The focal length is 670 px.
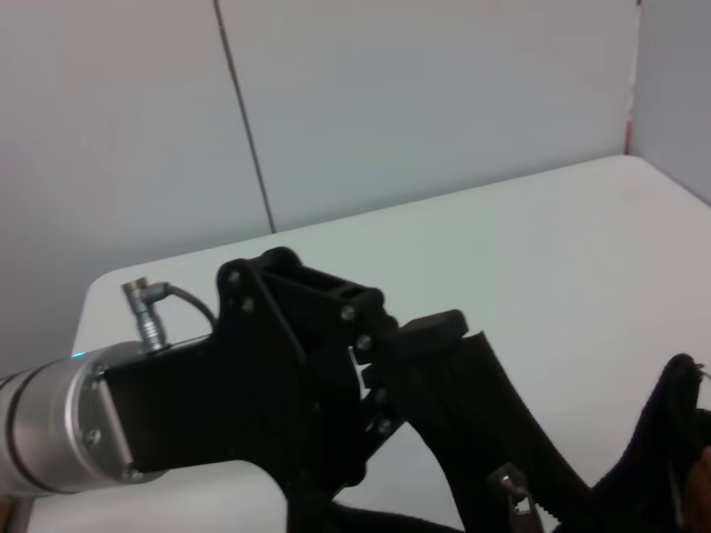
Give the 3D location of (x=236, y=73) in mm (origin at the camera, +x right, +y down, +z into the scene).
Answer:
(-108, -166, 576)

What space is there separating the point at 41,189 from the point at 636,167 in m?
0.560

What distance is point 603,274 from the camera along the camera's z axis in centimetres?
53.1

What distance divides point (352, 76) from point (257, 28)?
0.092 meters

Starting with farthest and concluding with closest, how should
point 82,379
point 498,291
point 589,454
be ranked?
point 498,291 > point 589,454 > point 82,379

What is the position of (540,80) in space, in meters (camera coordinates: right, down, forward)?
(0.168, -0.178, 0.642)

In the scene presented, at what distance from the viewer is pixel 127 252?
0.657 m

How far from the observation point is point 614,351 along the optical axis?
0.458m

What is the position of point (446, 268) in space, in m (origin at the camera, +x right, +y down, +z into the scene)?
(0.070, 0.000, 0.567)

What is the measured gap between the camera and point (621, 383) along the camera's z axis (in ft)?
1.423

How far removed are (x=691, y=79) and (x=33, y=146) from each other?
0.570 m

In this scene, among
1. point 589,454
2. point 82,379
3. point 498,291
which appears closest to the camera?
point 82,379

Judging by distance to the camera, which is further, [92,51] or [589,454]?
[92,51]

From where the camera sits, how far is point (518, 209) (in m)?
0.632

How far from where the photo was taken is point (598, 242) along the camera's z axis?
569mm

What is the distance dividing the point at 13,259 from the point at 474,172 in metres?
0.452

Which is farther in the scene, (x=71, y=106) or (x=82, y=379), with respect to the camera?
(x=71, y=106)

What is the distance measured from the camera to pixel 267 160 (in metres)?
0.629

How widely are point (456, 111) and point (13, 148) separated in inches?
15.48

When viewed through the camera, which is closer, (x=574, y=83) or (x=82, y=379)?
(x=82, y=379)

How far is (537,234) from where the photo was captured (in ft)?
1.939

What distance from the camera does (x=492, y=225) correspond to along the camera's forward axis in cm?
61.3

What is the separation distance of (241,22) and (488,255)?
283 millimetres
